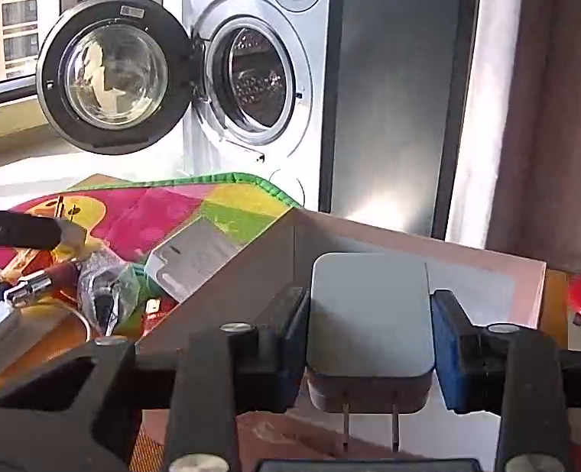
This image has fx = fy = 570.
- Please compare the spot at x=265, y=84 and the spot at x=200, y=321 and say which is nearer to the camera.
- The spot at x=200, y=321.
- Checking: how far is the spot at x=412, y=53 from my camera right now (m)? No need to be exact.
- 1.2 meters.
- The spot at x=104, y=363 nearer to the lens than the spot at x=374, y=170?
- Yes.
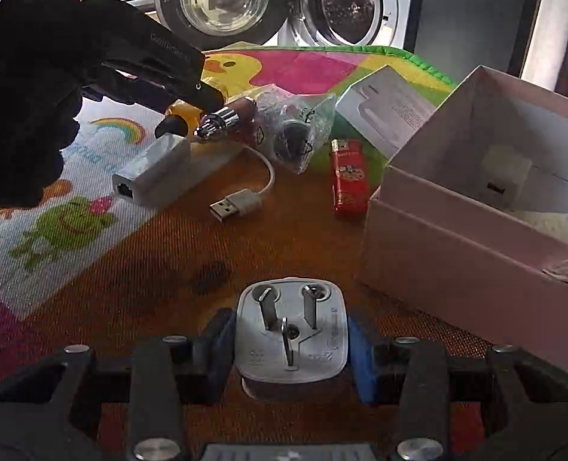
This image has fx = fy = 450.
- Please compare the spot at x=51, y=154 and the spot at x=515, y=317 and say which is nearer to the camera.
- The spot at x=515, y=317.
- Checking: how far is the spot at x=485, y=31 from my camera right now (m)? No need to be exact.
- 1.0 meters.
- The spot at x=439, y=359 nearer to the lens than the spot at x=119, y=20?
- Yes.
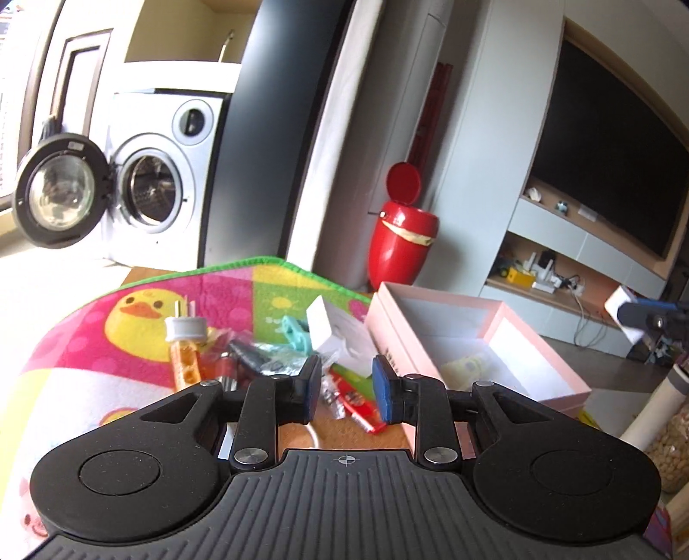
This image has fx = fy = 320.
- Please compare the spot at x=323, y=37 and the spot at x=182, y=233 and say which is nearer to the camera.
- The spot at x=323, y=37.
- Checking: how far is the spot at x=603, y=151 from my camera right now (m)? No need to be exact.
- 1.4 meters.
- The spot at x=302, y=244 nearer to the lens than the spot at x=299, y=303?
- No.
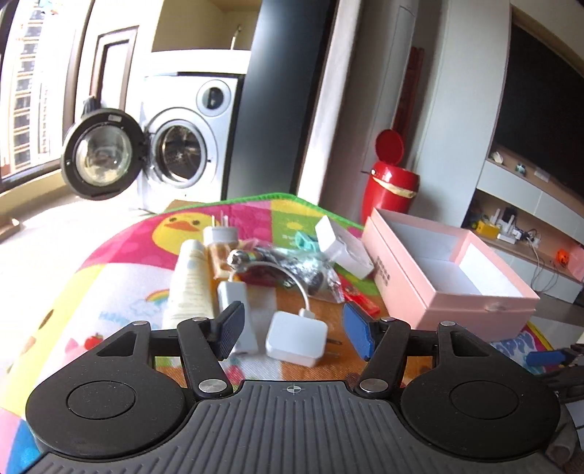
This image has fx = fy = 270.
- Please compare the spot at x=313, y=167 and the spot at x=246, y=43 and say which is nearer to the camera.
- The spot at x=313, y=167.
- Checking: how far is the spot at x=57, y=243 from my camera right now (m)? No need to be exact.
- 1.0 meters.
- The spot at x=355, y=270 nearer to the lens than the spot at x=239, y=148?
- Yes.
